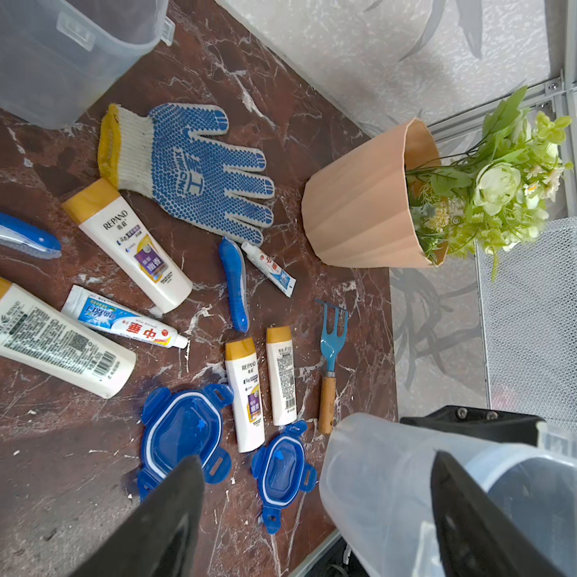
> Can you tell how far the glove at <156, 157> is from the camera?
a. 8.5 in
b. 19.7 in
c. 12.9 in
c. 12.9 in
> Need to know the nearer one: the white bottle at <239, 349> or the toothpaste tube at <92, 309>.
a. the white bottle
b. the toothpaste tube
b. the toothpaste tube
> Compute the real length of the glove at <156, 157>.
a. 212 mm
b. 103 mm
a. 212 mm
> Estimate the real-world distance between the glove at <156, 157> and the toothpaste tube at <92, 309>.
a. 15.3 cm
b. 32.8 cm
a. 15.3 cm
